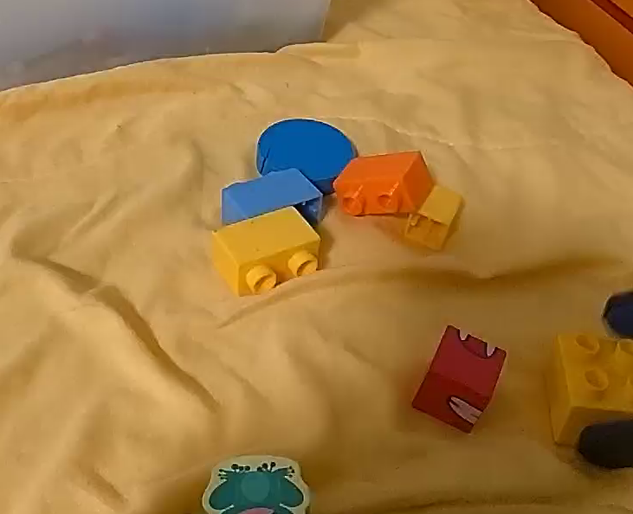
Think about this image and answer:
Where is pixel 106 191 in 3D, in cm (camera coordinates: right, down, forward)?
(-7.6, -2.6, 22.9)

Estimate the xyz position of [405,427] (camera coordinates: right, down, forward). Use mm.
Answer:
(26, 47, 177)

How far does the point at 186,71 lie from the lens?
281 mm

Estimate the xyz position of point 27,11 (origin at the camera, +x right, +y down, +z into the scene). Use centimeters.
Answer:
(-11.6, -10.9, 24.0)

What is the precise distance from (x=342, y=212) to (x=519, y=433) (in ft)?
0.34

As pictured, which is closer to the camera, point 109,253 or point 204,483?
point 204,483

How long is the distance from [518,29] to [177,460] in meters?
0.35

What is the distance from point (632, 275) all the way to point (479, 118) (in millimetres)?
104

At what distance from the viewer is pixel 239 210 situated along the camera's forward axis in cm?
21.7

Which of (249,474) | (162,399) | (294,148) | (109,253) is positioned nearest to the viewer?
(249,474)

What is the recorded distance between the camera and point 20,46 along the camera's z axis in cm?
24.9

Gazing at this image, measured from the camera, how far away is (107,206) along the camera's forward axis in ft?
0.73

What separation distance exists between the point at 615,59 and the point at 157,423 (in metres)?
0.38

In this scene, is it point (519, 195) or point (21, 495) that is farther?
point (519, 195)

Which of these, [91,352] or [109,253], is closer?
[91,352]

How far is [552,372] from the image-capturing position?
19.0 cm

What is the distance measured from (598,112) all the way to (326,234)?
19.6 cm

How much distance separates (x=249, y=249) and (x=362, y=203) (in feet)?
0.17

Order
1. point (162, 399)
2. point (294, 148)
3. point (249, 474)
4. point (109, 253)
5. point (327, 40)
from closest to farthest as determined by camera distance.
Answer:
point (249, 474), point (162, 399), point (109, 253), point (294, 148), point (327, 40)

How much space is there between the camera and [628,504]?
16.6 centimetres

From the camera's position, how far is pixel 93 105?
0.851ft

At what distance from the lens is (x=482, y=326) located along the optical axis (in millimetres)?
209

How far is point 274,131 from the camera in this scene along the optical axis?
10.02 inches
